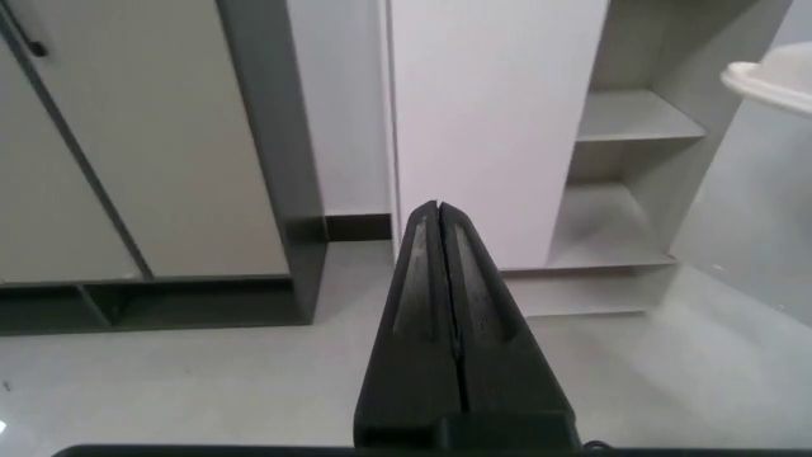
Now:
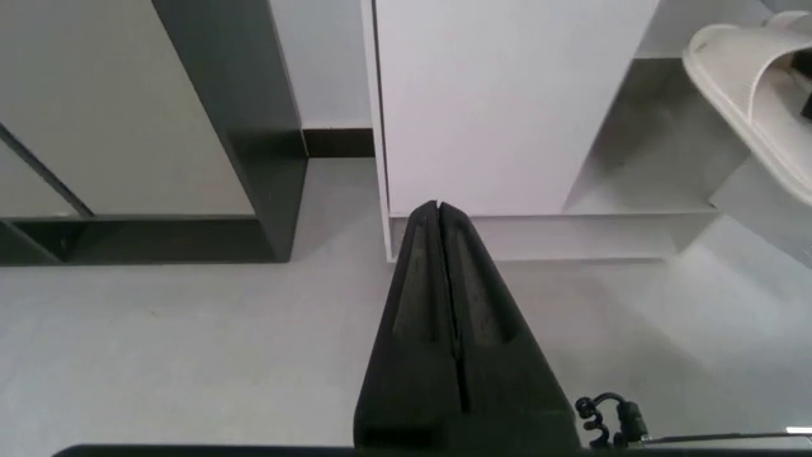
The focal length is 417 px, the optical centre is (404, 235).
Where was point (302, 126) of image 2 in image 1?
[325, 213]
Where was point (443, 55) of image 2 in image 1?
[439, 137]
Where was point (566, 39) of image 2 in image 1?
[525, 123]
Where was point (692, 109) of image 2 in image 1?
[645, 183]
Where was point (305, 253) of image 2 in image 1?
[325, 317]
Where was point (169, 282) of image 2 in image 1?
[203, 344]
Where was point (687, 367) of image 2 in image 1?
[679, 405]
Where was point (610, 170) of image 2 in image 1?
[582, 237]
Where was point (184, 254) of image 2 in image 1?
[219, 319]
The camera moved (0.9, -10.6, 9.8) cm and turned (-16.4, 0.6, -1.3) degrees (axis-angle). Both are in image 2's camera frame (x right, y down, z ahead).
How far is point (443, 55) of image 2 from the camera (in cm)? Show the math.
In image 1: (439, 137)
Lens distortion: small
With the camera's turn undone = (439, 137) rotated by (16.4, -0.6, 1.3) degrees = (442, -1)
Parallax in y = -1 - 55 = -56 px
Pixels from centre = -1 - 235 = -236 px
Depth = (focal length · move down - pixels from centre · move ahead) / parallax = (417 · (-10.6) - (-236) · 9.8) / (-56) = (-4420.2 - (-2312.8)) / (-56) = -2107.4 / (-56) = 37.6 cm
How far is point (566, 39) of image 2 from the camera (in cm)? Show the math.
In image 1: (525, 123)
Lens distortion: small
With the camera's turn undone = (525, 123) rotated by (16.4, -0.6, 1.3) degrees = (540, -16)
Parallax in y = -16 - 39 = -55 px
Pixels from centre = -16 - 235 = -251 px
Depth = (focal length · move down - pixels from centre · move ahead) / parallax = (417 · (-10.6) - (-251) · 9.8) / (-55) = (-4420.2 - (-2459.8)) / (-55) = -1960.4 / (-55) = 35.6 cm
